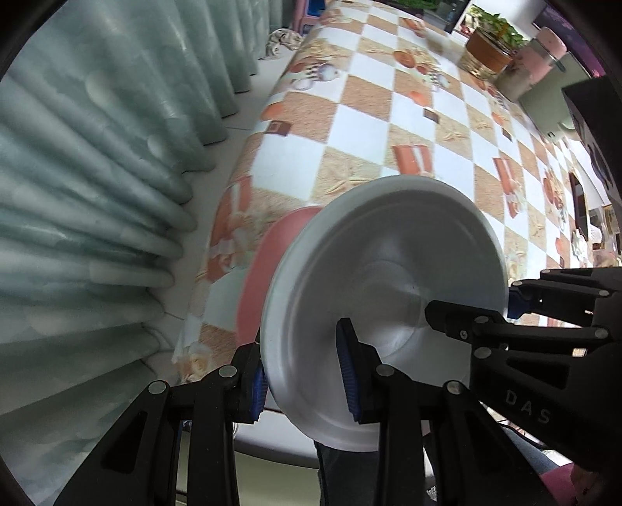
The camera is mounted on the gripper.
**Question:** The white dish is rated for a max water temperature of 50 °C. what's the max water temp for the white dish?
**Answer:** 50 °C

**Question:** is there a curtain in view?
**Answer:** yes, on the left

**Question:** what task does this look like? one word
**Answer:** Grasping

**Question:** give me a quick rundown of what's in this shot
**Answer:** Black gripper jaws are around a white round dish with a pink one behind it, over a table with a brown and white checked cloth, next to a pale blue-green curtain.

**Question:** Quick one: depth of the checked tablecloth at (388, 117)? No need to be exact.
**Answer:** about 24cm

